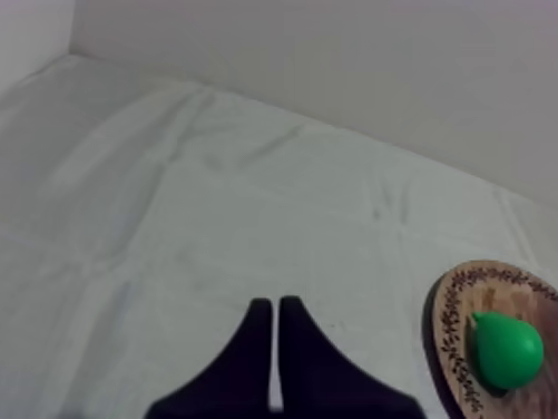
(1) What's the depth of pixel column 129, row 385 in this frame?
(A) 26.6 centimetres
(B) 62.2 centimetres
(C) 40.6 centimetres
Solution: A
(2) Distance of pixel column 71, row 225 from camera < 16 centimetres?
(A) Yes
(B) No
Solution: B
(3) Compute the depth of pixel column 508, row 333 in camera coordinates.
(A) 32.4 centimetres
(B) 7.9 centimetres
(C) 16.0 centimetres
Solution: A
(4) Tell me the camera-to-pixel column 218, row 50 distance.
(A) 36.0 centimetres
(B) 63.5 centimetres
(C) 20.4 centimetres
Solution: B
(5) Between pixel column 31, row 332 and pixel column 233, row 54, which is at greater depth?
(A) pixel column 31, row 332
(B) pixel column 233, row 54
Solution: B
